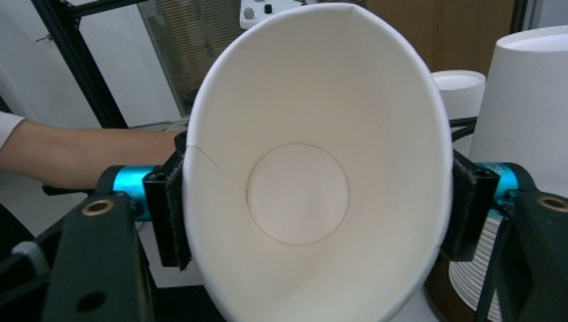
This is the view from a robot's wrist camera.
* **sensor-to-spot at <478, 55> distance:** 2.1 m.
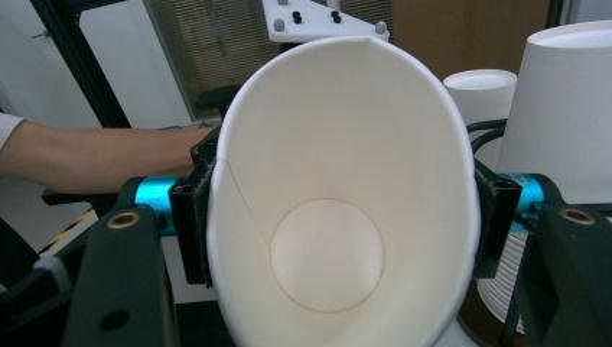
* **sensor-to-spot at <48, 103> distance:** 2.1 m.
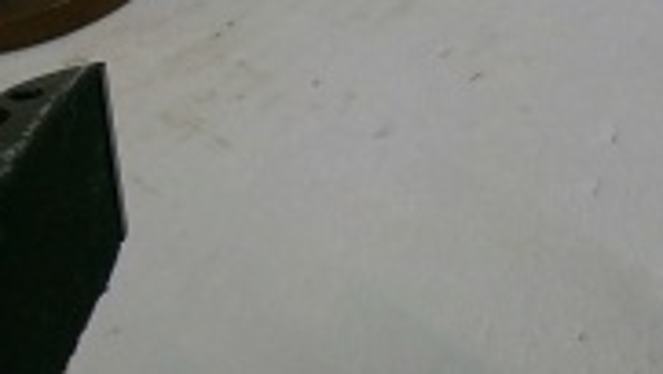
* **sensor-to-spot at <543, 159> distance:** 0.2 m.
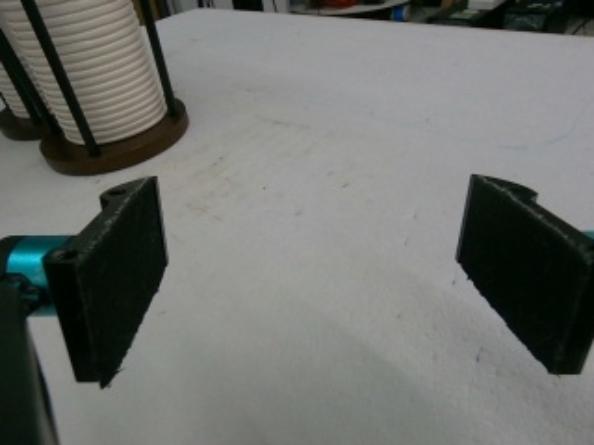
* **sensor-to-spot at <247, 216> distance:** 0.2 m.
